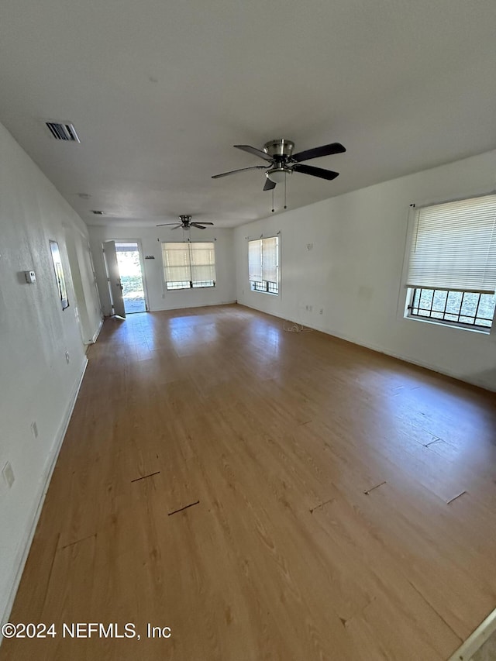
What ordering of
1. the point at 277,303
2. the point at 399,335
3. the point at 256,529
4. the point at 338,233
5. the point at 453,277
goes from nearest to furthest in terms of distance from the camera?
the point at 256,529 → the point at 453,277 → the point at 399,335 → the point at 338,233 → the point at 277,303

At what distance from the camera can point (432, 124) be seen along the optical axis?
7.16 feet

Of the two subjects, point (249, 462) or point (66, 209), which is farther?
point (66, 209)

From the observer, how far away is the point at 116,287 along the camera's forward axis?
7129mm

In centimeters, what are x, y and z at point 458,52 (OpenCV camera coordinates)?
(116, -153, 144)

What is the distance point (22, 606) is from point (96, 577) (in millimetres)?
295

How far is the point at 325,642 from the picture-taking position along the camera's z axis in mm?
1060

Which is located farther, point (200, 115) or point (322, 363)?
point (322, 363)

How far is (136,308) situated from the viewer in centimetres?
845

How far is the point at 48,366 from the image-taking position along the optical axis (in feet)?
7.52

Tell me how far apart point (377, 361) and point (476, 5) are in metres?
3.49

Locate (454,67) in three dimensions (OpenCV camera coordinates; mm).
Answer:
(1224, -1557, 1543)

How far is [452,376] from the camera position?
3312 mm

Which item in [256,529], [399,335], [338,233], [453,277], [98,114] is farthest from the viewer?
[338,233]

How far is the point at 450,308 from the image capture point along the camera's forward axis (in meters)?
3.40

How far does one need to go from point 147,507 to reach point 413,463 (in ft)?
6.35

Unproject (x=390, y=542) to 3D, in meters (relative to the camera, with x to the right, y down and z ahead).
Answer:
(0.79, 1.17, 1.44)

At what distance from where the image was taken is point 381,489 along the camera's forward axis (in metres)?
1.78

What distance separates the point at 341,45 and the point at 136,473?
296 centimetres

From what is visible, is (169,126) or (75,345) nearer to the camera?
(169,126)

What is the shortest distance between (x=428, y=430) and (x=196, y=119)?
326 centimetres

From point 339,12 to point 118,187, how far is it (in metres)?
3.43

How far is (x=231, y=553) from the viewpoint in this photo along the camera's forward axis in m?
1.40
